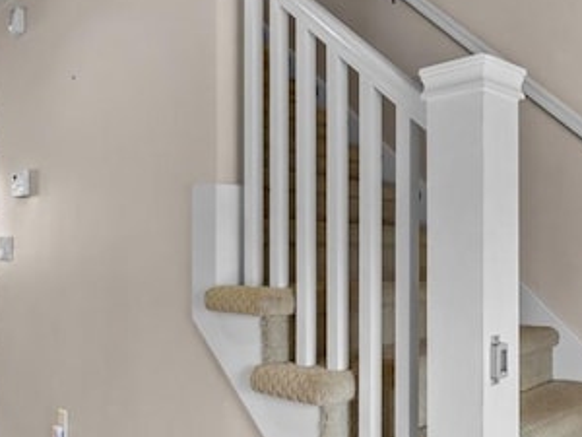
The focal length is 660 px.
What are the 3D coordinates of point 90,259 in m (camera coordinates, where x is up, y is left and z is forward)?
(-0.16, 0.75, 2.59)

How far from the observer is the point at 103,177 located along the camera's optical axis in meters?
2.53

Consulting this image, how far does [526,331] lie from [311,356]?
974 millimetres

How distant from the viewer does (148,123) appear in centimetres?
231

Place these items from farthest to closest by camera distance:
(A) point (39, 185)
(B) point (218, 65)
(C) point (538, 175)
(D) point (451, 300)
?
(A) point (39, 185) → (C) point (538, 175) → (B) point (218, 65) → (D) point (451, 300)

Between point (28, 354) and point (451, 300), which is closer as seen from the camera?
point (451, 300)

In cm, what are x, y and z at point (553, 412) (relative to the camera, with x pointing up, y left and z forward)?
(-59, -80, 192)

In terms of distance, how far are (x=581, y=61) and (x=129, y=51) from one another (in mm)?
1604

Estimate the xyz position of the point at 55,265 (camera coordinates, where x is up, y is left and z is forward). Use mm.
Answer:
(-197, 956, 2838)

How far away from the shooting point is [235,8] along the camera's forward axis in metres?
2.10

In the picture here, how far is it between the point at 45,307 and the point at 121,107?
3.25ft

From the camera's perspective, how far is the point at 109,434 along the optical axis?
2.46 m

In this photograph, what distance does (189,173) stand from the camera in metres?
2.12

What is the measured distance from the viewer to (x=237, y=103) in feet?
6.81

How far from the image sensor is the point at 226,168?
2.04 m

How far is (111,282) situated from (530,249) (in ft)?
5.11

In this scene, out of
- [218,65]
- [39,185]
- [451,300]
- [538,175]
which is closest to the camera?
[451,300]

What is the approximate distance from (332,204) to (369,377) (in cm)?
44

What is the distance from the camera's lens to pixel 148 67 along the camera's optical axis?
2.33 metres

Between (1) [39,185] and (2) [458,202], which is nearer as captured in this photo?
(2) [458,202]

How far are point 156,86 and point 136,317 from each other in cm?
78

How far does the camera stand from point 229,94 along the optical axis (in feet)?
6.76

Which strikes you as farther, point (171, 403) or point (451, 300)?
point (171, 403)
